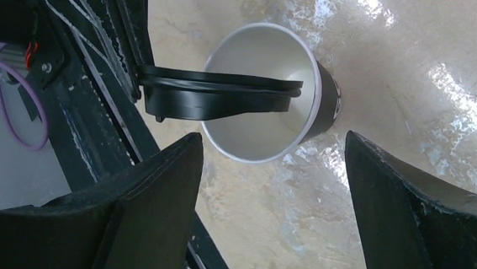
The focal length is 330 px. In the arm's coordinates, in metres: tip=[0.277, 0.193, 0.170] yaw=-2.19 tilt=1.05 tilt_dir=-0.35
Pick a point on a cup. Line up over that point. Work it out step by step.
Cup: pixel (264, 50)
Going straight down, the gripper lands at: (349, 138)
Gap right in the picture ≈ -0.043 m
Gap up in the picture ≈ 0.065 m
Picture right, in the arm's axes = (cos(yaw), sin(yaw)) = (cos(-2.19), sin(-2.19)) = (-0.580, -0.814)
Picture up, in the arm's axes = (-sin(yaw), cos(yaw)) = (0.814, -0.580)
Move = gap right × picture right + gap up × picture up = -0.043 × (-0.580, -0.814) + 0.065 × (0.814, -0.580) = (0.078, -0.003) m
Goal = tip + move = (0.277, 0.193) + (0.078, -0.003) = (0.355, 0.190) m
Distance to move = √(0.078² + (-0.003)²) = 0.078 m
Lined up before moving (within 0.02 m)? 0.078 ≥ 0.02, so no
